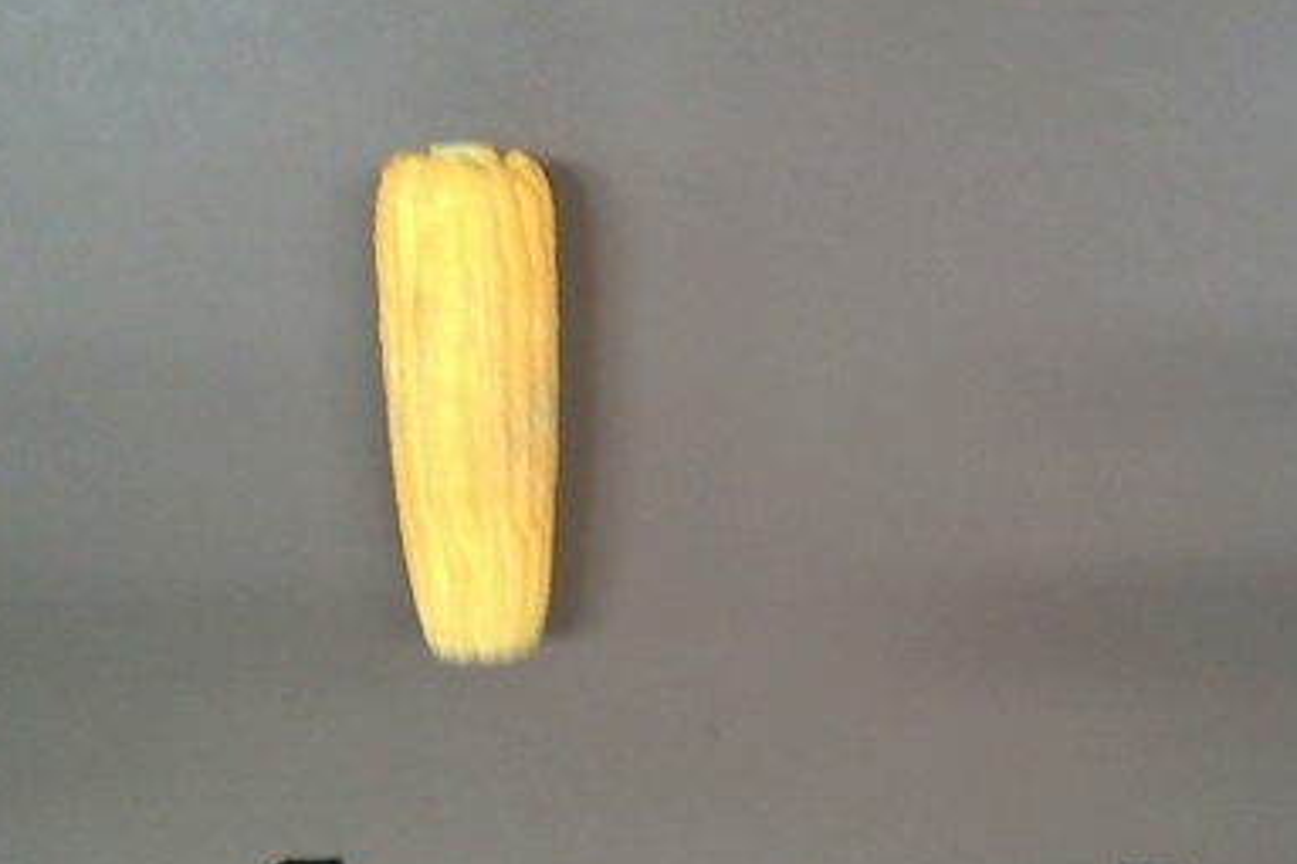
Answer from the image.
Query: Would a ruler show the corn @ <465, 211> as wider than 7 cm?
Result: no
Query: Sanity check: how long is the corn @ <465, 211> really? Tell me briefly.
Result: 15.4 cm.
